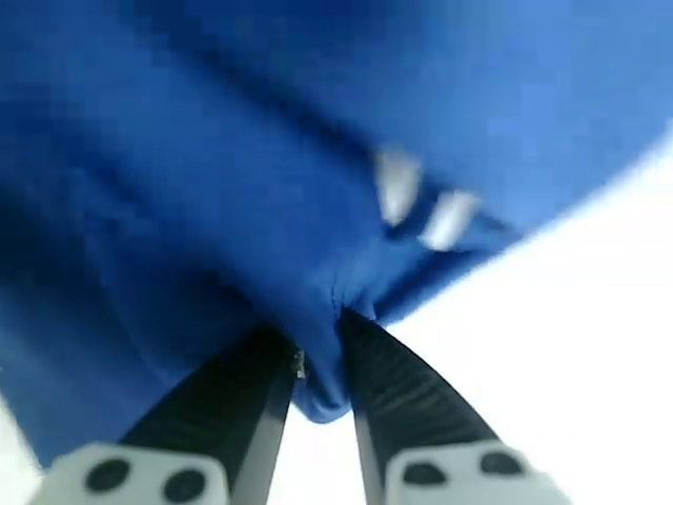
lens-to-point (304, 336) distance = 12.4 cm
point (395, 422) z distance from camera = 9.0 cm
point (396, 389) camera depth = 9.9 cm
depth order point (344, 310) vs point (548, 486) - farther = point (344, 310)
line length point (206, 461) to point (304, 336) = 5.1 cm
